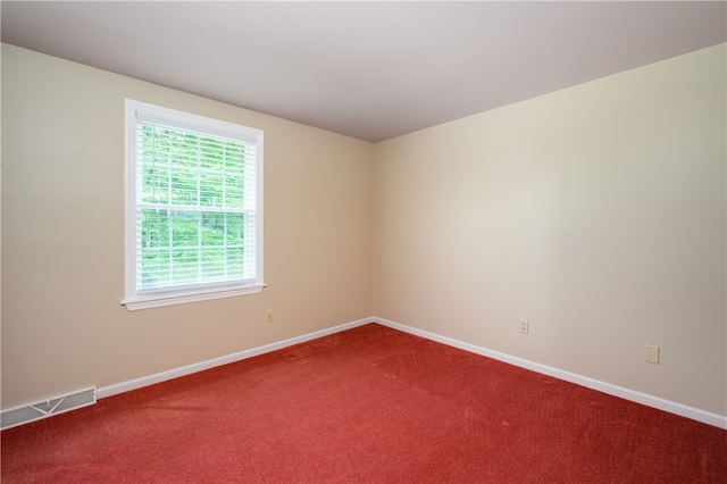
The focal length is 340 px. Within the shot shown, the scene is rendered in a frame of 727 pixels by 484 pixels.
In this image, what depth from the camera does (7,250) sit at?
2178 millimetres

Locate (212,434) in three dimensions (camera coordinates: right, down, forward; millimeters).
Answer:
(-932, 1192, 2092)

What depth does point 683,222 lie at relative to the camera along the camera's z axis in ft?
7.55

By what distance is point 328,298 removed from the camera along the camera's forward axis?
4.06 metres

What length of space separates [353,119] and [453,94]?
43.2 inches

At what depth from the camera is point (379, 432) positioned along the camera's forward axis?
2.12 metres

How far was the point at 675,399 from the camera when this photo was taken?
7.68 feet

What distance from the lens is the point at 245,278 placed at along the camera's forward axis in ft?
11.0

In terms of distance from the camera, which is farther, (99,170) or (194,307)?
(194,307)

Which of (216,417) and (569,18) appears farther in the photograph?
(216,417)

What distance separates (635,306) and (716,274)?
1.62ft

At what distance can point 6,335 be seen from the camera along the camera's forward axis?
2188mm

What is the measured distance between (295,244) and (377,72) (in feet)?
6.45

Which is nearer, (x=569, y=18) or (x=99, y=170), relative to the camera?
(x=569, y=18)

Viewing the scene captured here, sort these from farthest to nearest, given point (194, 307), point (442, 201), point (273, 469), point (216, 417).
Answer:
point (442, 201) > point (194, 307) > point (216, 417) > point (273, 469)

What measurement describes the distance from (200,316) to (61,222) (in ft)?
4.04

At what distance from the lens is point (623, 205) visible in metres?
2.54

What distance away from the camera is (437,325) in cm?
384

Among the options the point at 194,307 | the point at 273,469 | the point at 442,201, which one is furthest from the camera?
the point at 442,201

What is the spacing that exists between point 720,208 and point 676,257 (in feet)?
1.26

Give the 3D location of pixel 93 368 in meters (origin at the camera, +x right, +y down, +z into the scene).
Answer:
(-2.00, 0.94, 2.50)

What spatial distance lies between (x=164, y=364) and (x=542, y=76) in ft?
12.5

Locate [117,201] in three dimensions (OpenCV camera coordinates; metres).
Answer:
(-1.88, -0.31, 2.58)
